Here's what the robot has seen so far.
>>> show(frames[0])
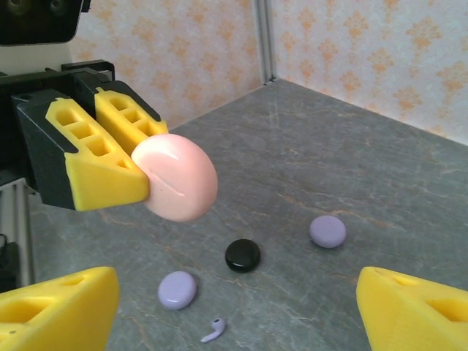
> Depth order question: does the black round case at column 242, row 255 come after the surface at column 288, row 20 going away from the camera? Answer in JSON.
{"answer": false}
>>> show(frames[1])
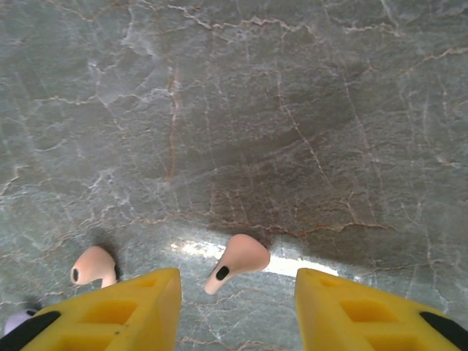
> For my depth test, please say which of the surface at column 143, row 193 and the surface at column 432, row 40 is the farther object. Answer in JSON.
{"answer": "surface at column 143, row 193"}
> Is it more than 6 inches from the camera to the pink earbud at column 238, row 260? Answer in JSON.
{"answer": false}
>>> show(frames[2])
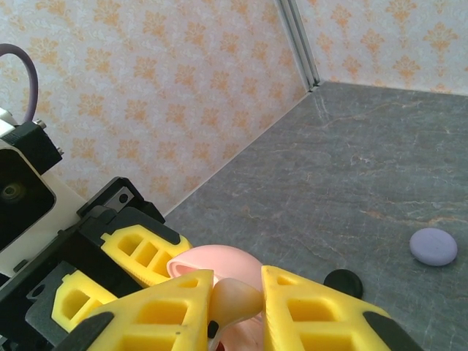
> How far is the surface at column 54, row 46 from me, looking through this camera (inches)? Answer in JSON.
{"answer_in": 21.3}
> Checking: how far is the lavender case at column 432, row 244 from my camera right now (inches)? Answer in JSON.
{"answer_in": 13.7}
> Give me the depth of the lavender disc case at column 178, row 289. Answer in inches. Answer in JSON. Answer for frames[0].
{"answer_in": 14.4}
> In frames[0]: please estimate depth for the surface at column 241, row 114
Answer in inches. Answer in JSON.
{"answer_in": 28.3}
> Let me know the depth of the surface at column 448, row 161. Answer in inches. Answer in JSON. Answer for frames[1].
{"answer_in": 3.4}
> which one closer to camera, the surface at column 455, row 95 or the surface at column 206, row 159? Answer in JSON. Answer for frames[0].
{"answer": "surface at column 206, row 159"}
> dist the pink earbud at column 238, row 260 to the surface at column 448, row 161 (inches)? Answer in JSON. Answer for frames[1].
{"answer_in": 2.9}
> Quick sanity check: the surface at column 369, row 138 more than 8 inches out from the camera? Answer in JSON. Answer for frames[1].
{"answer": false}
